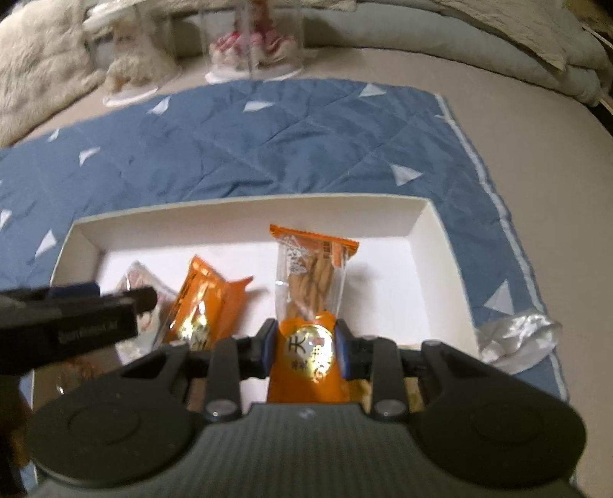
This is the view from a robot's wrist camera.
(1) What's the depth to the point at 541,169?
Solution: Roughly 34.2 centimetres from the viewpoint.
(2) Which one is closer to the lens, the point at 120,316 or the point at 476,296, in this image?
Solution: The point at 120,316 is nearer.
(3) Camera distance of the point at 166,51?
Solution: It's roughly 43.0 centimetres from the lens.
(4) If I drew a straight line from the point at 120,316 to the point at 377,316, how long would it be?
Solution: Straight line: 17.9 centimetres.
